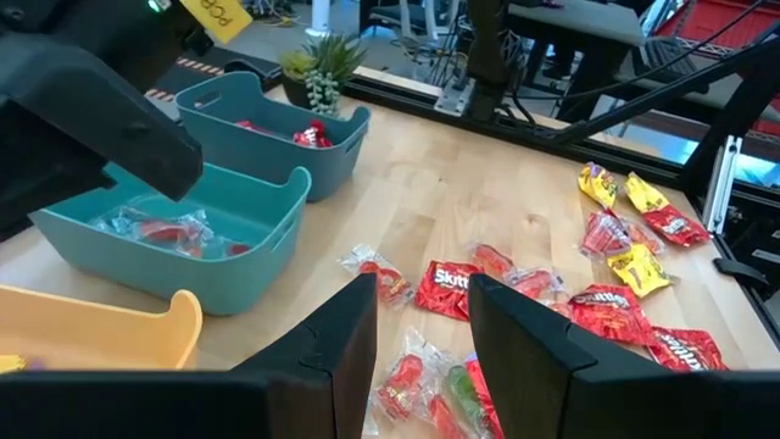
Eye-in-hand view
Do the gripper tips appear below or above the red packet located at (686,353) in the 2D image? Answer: above
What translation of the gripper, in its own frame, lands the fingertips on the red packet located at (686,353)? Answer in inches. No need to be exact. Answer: 10 in to the right / 7 in down / 8 in forward
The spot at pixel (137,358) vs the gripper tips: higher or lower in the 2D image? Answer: lower
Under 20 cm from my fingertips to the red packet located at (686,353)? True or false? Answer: false
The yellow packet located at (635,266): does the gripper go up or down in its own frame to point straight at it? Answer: down
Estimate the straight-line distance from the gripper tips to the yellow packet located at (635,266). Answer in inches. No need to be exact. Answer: roughly 17 in
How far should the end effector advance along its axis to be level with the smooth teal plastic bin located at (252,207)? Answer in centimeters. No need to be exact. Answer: roughly 28 cm
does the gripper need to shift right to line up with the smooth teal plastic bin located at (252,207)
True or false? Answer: false
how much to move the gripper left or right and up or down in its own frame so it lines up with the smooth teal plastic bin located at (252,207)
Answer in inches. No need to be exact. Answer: 6 in to the left / 3 in down
